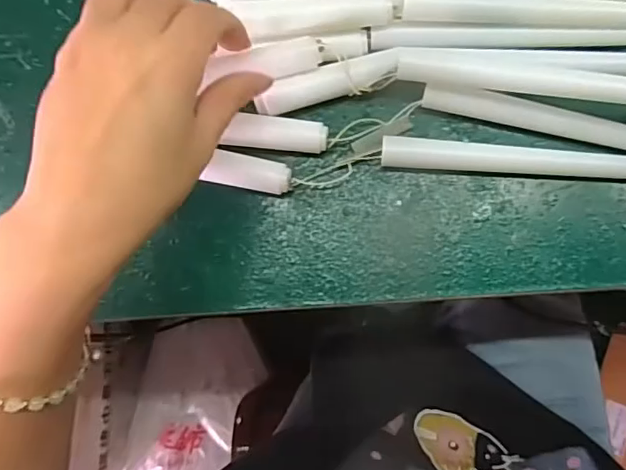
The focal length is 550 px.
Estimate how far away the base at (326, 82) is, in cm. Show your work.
Edge pixels: (254, 104), (396, 65)
Actual size ≈ 8.0 cm
Size in the image = √((396 − 254)² + (104 − 65)²) = 147 px
Distance from the camera = focal length × actual size ÷ size in the image = 550 × 8.0 ÷ 147 = 29.9 cm
